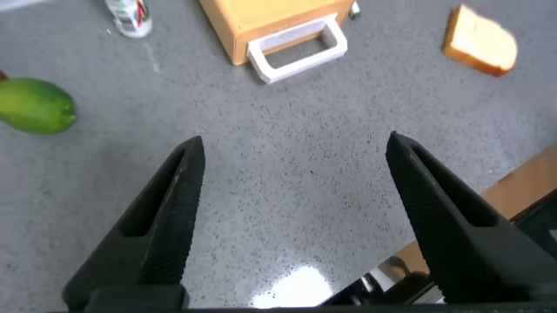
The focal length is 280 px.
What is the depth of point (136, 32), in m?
0.397
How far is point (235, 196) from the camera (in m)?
0.379
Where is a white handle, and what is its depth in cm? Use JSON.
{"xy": [325, 24], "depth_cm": 42.7}
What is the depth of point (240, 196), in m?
0.380
